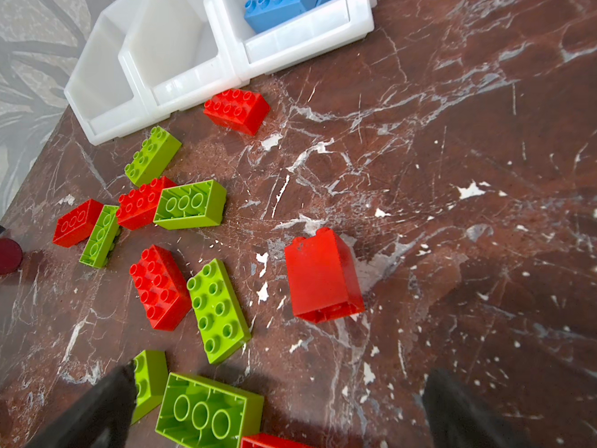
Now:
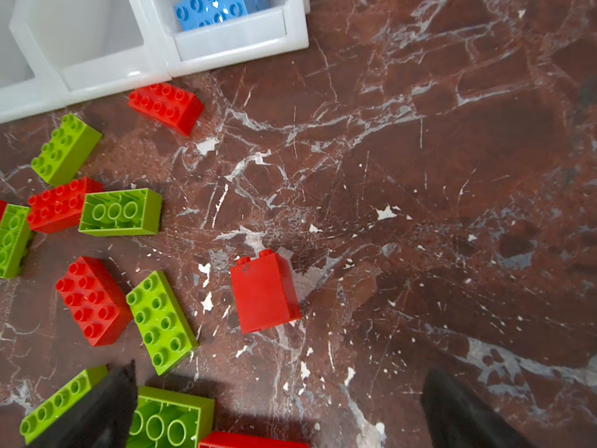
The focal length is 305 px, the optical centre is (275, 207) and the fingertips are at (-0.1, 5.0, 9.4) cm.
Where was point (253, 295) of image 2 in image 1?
[305, 275]
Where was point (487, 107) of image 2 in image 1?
out of view
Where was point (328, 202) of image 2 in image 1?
[398, 183]
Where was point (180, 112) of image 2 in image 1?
[247, 111]
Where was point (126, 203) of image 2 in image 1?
[194, 194]
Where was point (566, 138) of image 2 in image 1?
out of view
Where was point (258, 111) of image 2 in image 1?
[322, 103]
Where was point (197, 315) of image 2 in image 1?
[252, 305]
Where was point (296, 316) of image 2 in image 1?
[359, 309]
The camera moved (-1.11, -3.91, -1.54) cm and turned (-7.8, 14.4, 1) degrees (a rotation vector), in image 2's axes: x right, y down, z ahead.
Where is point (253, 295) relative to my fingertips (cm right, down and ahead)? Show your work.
In image 1: (305, 275)
Lens distortion: small
Without the rotation = (305, 275) rotated by (7.8, -14.4, -1) degrees = (229, 233)
Shift in y = 233 - 295 = -62 px
Pixels from centre = 233 - 207 = 26 px
Depth = (focal length * move down - pixels from centre * move ahead) / shift = (305 * (-3.91) - 26 * (-1.54)) / (-62) = (-1192.55 - (-40.04)) / (-62) = -1152.51 / (-62) = 18.6 cm
Right of the camera: about -1.3 cm
Down from the camera: about 5.0 cm
From the fingertips = (right, down, depth) - fingertips = (-1.3, 5.0, 18.6) - (-0.1, 5.0, 9.4) = (-1.2, 0.0, 9.2) cm
Between the fingers? no
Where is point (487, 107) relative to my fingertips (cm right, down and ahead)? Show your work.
In image 1: out of view, so can't triangulate
Depth by eye: about 20.6 cm
Right of the camera: about 14.5 cm
Down from the camera: about -6.3 cm
From the fingertips = (right, down, depth) - fingertips = (14.5, -6.3, 20.6) - (-0.1, 5.0, 9.4) = (14.6, -11.3, 11.2) cm
Between the fingers? no
